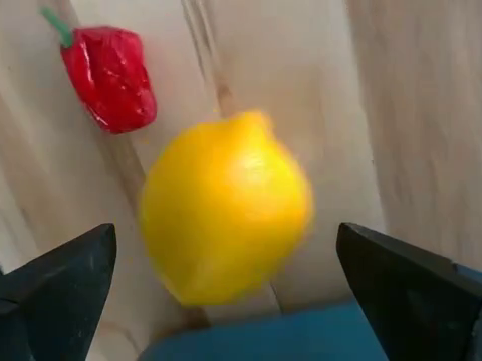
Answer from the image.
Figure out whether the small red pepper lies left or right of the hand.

Left.

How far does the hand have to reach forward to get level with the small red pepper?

1.3 centimeters.

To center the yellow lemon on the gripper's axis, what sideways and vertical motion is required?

Left: 0.4 centimeters, up: 1.5 centimeters.

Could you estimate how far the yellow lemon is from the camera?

9.7 centimeters.

